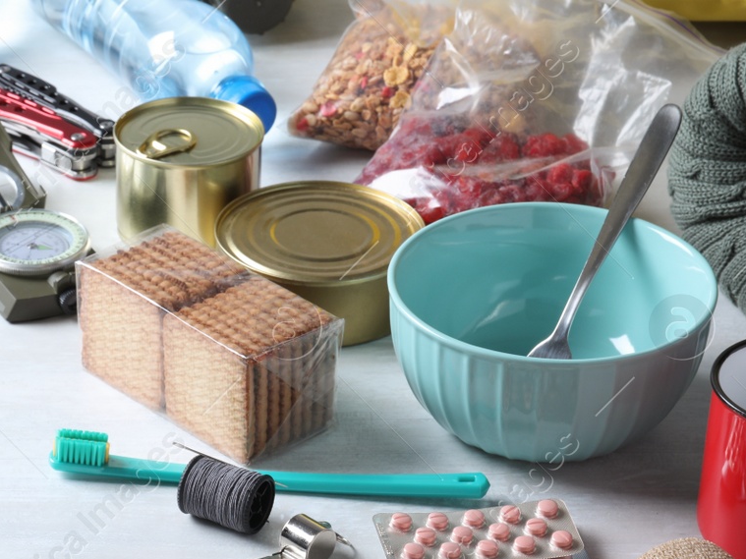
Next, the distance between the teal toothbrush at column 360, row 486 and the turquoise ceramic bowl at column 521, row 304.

12.9 centimetres

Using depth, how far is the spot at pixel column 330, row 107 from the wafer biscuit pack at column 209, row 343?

27.4 centimetres

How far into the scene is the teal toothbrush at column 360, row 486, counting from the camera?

91.5 centimetres

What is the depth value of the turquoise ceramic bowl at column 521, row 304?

97.3 centimetres

